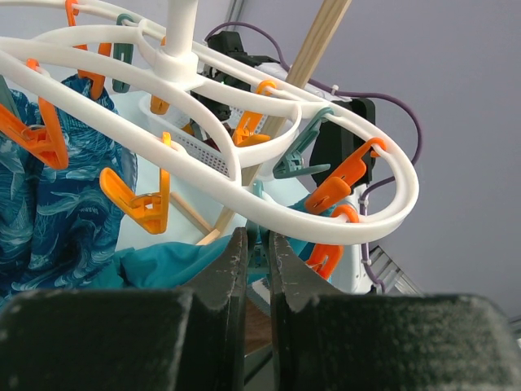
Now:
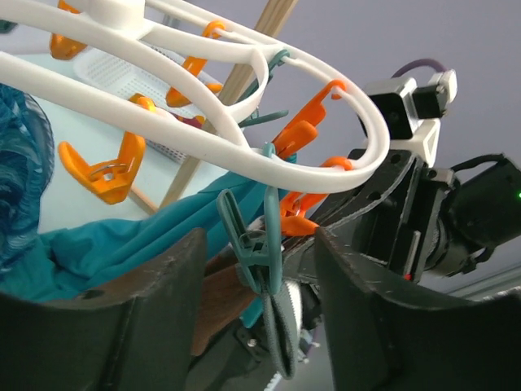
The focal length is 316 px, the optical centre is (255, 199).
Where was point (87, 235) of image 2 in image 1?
[152, 256]
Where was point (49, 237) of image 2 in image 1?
[120, 255]
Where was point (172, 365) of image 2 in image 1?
on the gripper
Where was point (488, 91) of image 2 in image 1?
out of view
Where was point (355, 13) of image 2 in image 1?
[399, 34]
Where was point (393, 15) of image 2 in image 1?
[439, 32]
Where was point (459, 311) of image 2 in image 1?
on the gripper
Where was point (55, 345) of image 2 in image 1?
on the gripper
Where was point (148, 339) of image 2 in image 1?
on the gripper
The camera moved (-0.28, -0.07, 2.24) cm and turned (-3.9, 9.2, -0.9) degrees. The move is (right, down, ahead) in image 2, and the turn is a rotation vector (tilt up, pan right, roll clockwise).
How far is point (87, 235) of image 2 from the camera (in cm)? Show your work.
Same point in image 1: (152, 256)
Lens distortion: small
Without the rotation = (152, 256) rotated by (3.9, -9.2, 0.9) degrees = (93, 235)
Disparity in x = 93 - 87 = 6 px, too small to triangulate
Depth by eye ≈ 47.2 cm
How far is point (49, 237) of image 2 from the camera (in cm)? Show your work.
Same point in image 1: (120, 255)
Lens distortion: small
Without the rotation = (120, 255) rotated by (3.9, -9.2, 0.9) degrees = (56, 234)
Disparity in x = 56 - 49 = 7 px, too small to triangulate
Depth by eye ≈ 47.2 cm
